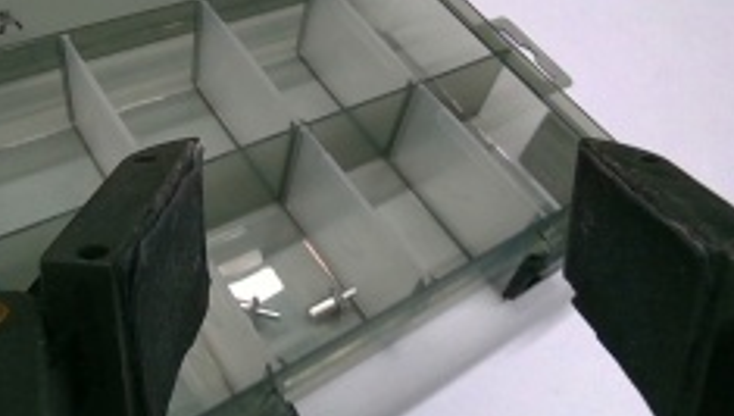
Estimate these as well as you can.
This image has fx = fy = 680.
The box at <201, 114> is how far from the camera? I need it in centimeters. 25.2 cm
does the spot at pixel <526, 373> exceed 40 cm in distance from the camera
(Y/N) N
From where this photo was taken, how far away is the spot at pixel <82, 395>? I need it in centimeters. 7.5 cm
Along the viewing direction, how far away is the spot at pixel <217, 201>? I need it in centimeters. 21.2 cm
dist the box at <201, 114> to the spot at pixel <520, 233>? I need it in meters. 0.126 m
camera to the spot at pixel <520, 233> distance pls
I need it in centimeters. 20.0 cm
